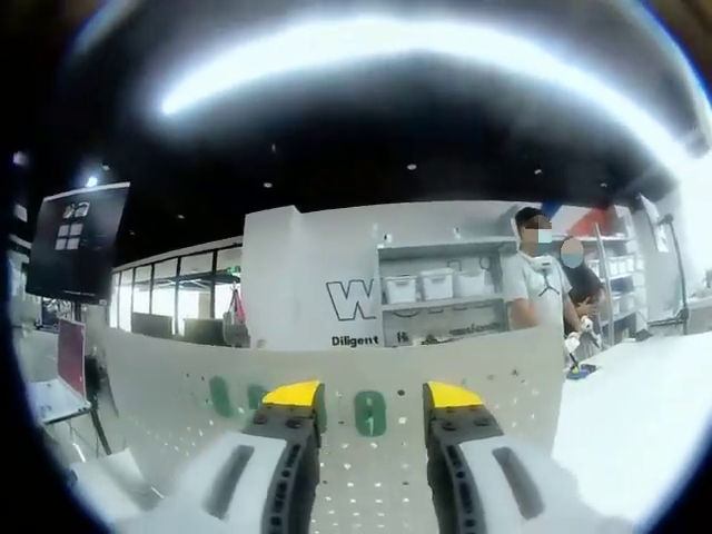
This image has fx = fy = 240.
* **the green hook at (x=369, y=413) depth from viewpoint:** 0.6 feet.
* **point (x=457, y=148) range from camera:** 6.7 feet.
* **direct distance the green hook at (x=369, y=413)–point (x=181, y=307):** 16.1 feet.
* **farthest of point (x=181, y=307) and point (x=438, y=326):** Point (x=181, y=307).
